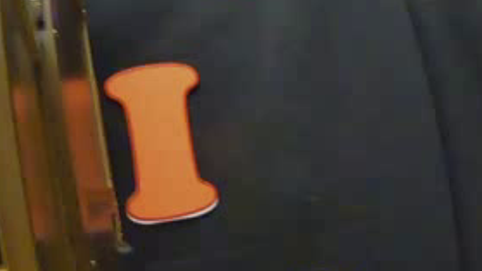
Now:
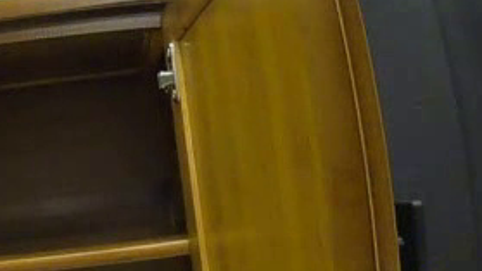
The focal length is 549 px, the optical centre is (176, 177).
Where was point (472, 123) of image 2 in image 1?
[451, 115]
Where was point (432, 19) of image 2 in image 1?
[403, 7]
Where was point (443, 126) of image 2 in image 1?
[418, 121]
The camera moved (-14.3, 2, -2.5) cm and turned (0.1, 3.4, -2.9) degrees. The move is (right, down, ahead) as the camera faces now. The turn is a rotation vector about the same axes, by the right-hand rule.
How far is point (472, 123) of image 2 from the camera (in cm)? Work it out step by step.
Same point in image 1: (451, 115)
Lens distortion: too large to triangulate
Depth ≈ 108.3 cm
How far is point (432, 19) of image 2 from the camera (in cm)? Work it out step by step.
Same point in image 1: (403, 7)
Lens distortion: too large to triangulate
Depth ≈ 111.8 cm
